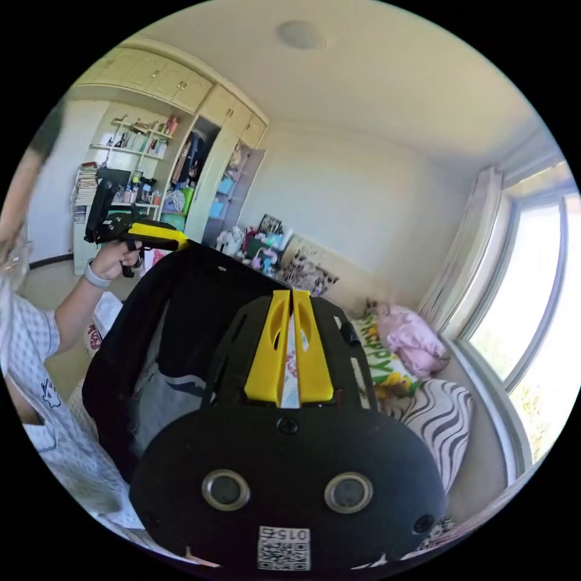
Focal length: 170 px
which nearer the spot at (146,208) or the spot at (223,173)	the spot at (146,208)
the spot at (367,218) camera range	1.88 m
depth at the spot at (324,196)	2.03 m
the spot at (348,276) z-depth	2.11 m
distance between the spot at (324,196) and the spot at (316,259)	0.87 m
